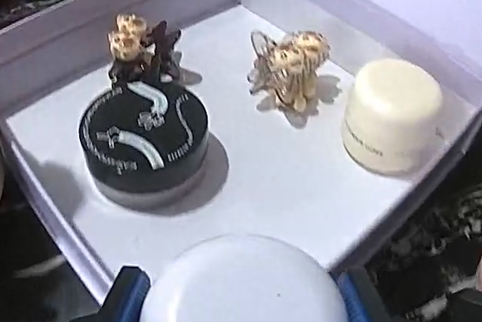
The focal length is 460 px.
Prompt: If the photo were flipped horizontally, which side would the dark hair clip at pixel (x=142, y=49) be on, right or left?
Response: right

Prompt: Which side of the dark hair clip at pixel (x=142, y=49) would you tap to send it away from the middle of the picture, left or right?
Response: right

Prompt: What sign is the black round jar at pixel (x=146, y=137)'s horizontal offset from centre if leftward counts as positive, positive or negative?
Response: positive

Prompt: Which object has less sideways clearance from the picture's right border, the pale hair clip at pixel (x=289, y=67) or the black round jar at pixel (x=146, y=137)?
Response: the pale hair clip

Prompt: Measuring in pixels up from the bottom edge of the photo, is the dark hair clip at pixel (x=142, y=49) at a lesser height than the black round jar at pixel (x=146, y=137)?
Response: no

